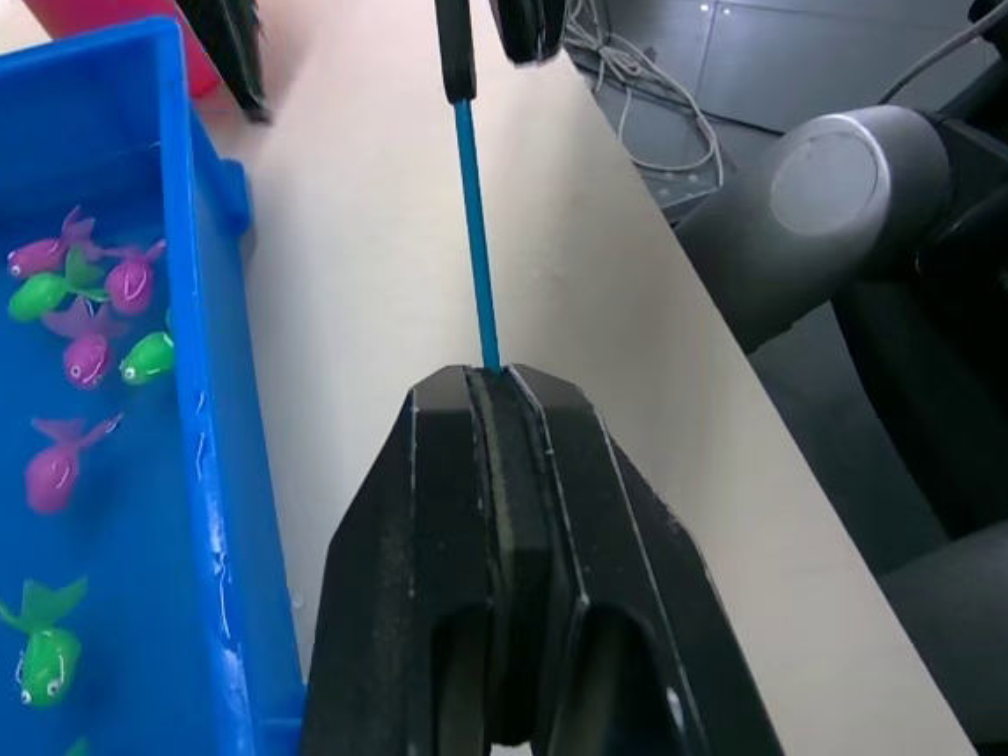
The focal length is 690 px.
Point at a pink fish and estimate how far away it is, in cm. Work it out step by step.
Position in the image: (90, 329)
Opposite edges: (66, 351), (123, 325)
Span in the image = sqrt((123 - 66)^2 + (351 - 325)^2) = 63 px
Actual span ≈ 2.2 cm
Distance = focal length * actual span / span in the image = 690 * 2.2 / 63 = 24.1 cm
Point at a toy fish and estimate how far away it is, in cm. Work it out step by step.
Position in the image: (46, 663)
Opposite edges: (39, 583), (46, 706)
Span in the image = sqrt((46 - 39)^2 + (706 - 583)^2) = 123 px
Actual span ≈ 3.8 cm
Distance = focal length * actual span / span in the image = 690 * 3.8 / 123 = 21.3 cm
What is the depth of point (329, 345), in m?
0.27
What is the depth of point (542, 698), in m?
0.06
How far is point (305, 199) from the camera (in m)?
0.31
